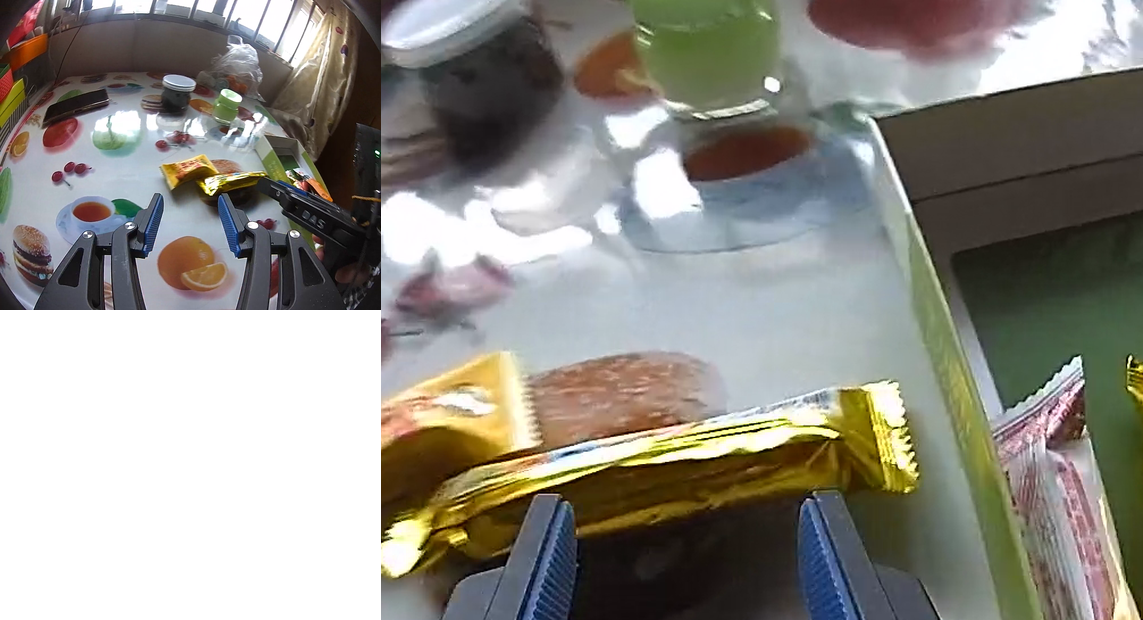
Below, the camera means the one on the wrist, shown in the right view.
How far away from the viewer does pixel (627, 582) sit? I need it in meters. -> 0.156 meters
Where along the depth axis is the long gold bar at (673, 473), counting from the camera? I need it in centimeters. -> 15.0 centimeters
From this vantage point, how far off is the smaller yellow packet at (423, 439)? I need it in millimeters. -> 173 millimeters
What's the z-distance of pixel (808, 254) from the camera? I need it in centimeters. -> 21.0 centimeters
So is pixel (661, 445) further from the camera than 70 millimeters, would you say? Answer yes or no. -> Yes
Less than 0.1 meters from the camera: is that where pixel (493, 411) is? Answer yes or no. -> No
